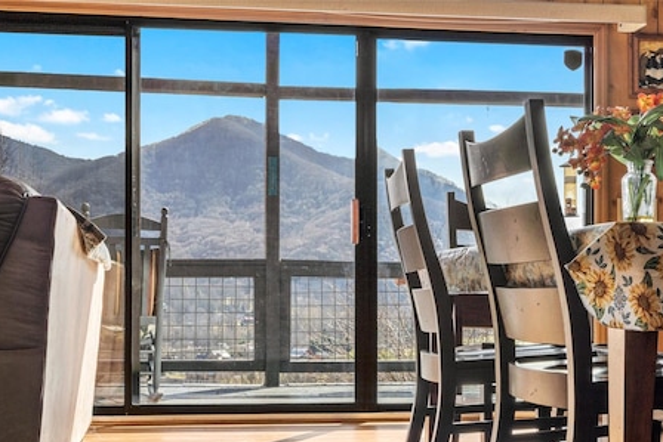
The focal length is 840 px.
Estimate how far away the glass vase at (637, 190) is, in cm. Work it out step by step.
Edges: (644, 160), (643, 221)
True size ~ 17.5 cm
Apparent size = sqrt((644 - 643)**2 + (221 - 160)**2) = 61 px
Distance = focal length * true size / apparent size = 840 * 17.5 / 61 = 241.0 cm
